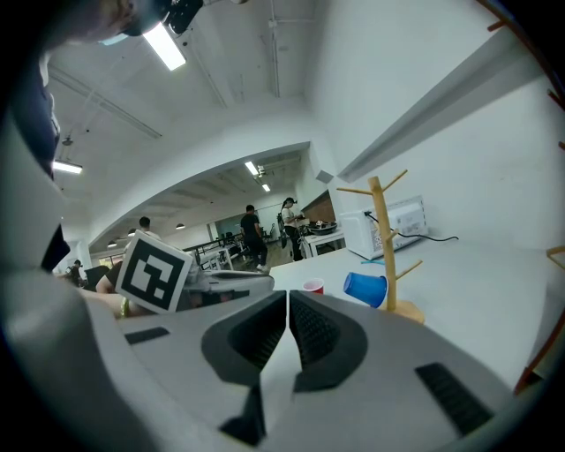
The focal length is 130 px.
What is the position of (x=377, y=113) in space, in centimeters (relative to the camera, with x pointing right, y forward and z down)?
(64.5, 67.8, -78.9)

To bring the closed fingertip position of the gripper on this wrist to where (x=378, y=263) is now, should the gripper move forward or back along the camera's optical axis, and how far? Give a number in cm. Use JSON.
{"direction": "forward", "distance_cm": 43.3}

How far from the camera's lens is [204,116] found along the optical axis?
179.9 centimetres

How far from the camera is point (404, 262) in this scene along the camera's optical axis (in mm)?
449

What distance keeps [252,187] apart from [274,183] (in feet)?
3.004

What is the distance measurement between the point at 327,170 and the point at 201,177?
2.063m

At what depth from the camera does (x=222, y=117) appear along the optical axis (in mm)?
1813

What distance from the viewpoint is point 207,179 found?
410.2 cm

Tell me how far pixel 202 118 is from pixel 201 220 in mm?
4211

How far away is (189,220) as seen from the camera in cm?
497.1

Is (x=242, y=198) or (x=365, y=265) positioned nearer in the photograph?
(x=365, y=265)

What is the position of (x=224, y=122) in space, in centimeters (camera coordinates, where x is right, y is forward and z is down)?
(-107.0, 181.6, -172.1)

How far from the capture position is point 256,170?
3.805 m

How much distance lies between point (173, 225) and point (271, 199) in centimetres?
447.9

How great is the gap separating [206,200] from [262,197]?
232.7cm

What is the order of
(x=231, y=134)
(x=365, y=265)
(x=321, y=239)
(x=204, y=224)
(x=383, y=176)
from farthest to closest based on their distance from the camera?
(x=204, y=224) → (x=231, y=134) → (x=321, y=239) → (x=383, y=176) → (x=365, y=265)

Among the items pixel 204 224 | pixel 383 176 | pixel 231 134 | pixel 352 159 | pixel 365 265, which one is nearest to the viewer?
pixel 365 265

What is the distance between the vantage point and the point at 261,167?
12.727 ft

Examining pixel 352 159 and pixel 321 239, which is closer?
pixel 352 159

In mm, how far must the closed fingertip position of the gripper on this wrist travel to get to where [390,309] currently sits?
304

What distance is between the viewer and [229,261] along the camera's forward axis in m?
3.710

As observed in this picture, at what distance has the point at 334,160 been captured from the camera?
167.8cm

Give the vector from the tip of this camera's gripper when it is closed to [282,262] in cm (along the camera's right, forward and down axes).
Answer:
(-14.2, 343.7, 103.0)

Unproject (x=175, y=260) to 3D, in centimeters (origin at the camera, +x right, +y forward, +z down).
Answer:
(-10.4, 9.9, 3.5)

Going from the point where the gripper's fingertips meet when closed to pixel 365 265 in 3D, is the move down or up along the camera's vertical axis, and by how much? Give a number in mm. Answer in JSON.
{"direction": "down", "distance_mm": 151}

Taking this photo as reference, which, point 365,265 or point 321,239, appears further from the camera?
point 321,239

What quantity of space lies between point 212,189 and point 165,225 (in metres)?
2.763
